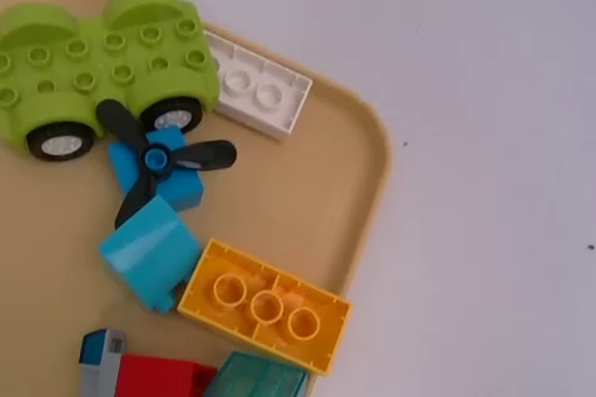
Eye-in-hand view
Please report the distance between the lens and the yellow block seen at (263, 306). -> 0.199m
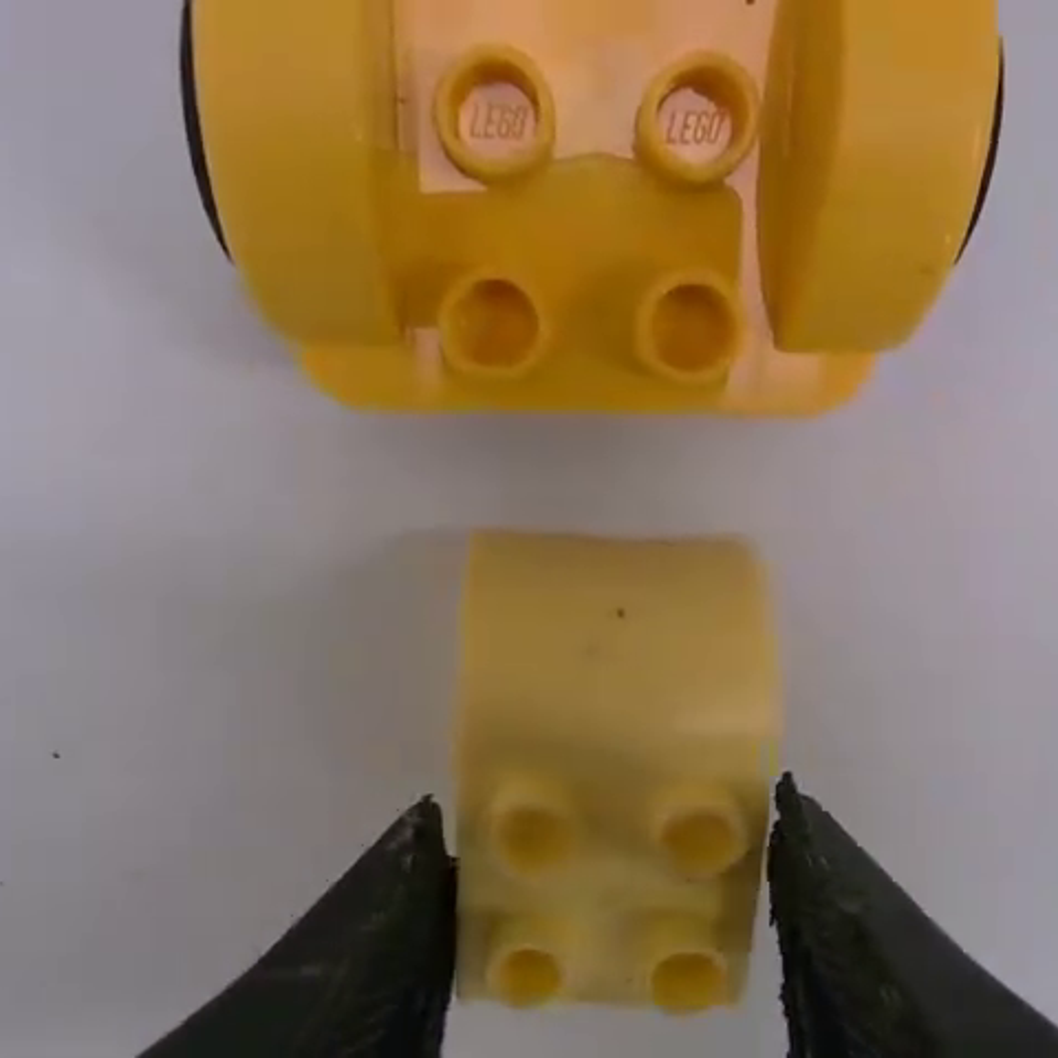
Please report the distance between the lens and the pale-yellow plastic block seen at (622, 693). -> 0.081m
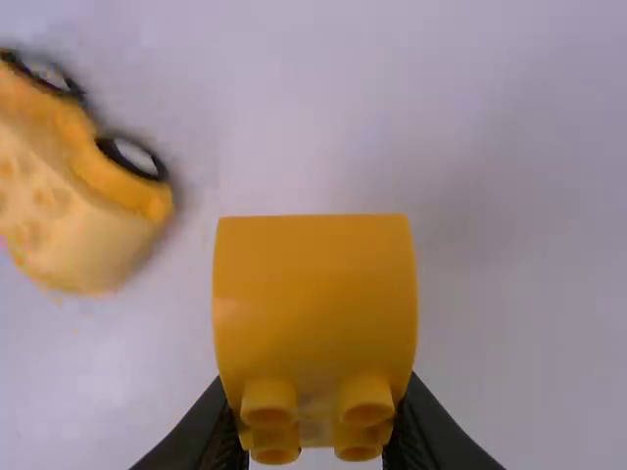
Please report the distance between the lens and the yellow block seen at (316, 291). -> 0.065m
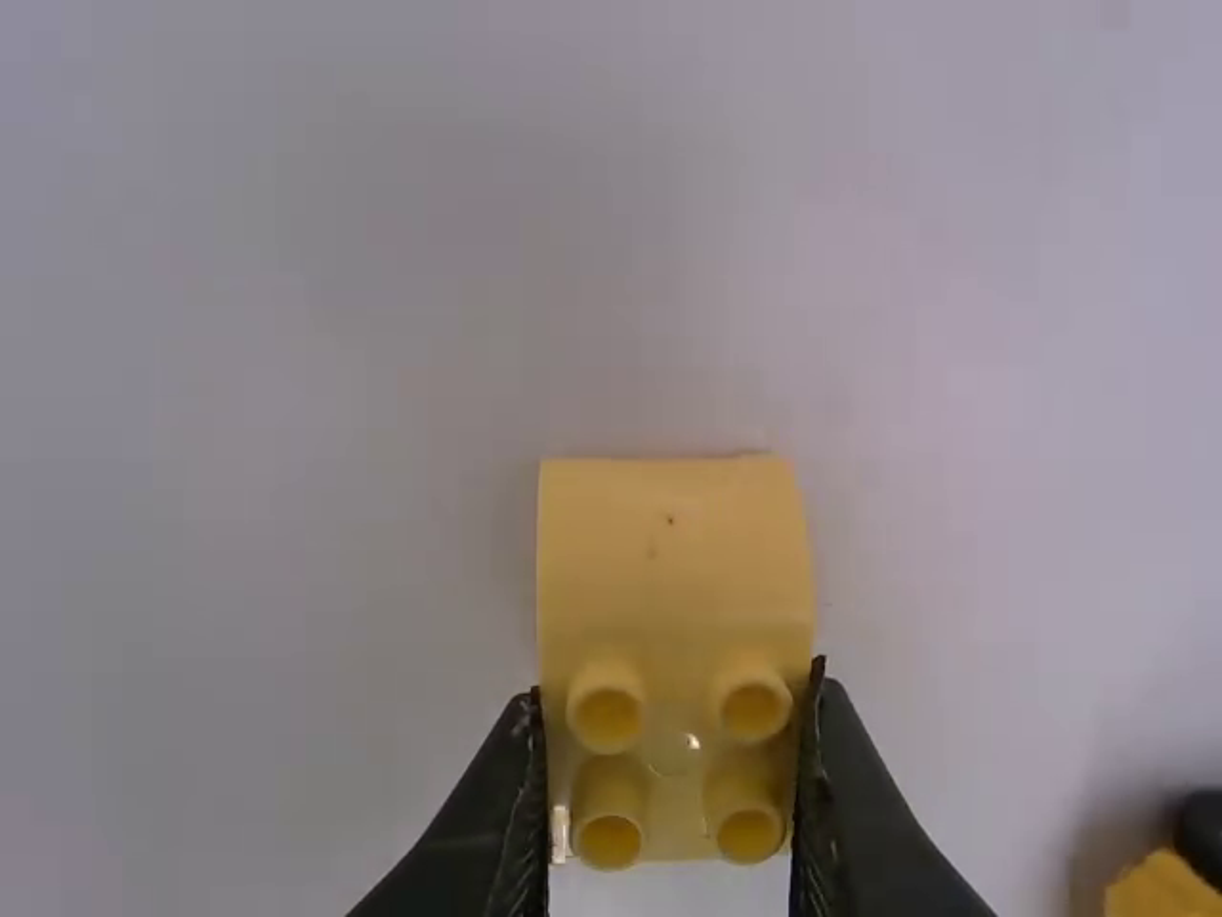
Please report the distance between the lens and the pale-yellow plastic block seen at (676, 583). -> 0.081m
